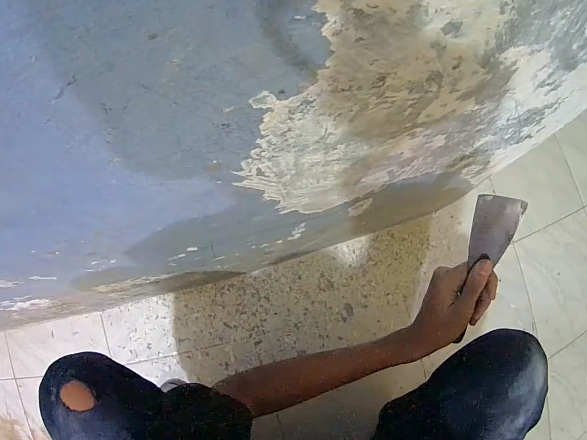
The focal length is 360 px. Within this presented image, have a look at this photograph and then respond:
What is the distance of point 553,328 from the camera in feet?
2.228

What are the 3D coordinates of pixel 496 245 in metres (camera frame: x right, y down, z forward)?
(0.198, 0.026, 0.307)

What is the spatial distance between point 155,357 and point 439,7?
723 mm

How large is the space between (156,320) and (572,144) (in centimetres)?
119.6

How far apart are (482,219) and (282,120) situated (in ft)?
0.744

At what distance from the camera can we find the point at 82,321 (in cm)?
65.4

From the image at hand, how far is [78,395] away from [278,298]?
1.509 feet

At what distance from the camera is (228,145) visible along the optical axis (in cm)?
17.5

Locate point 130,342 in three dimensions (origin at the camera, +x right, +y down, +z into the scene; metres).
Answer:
(-0.333, 0.255, 0.647)

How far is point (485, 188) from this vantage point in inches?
29.87

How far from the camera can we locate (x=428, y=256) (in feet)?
2.309

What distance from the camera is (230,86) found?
0.128m

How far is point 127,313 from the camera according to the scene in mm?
662

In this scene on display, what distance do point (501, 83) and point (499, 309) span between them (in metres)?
0.678

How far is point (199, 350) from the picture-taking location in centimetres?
64.7

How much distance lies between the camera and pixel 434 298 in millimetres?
350

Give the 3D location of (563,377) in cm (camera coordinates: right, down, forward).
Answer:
(69.6, 40.3, 64.7)
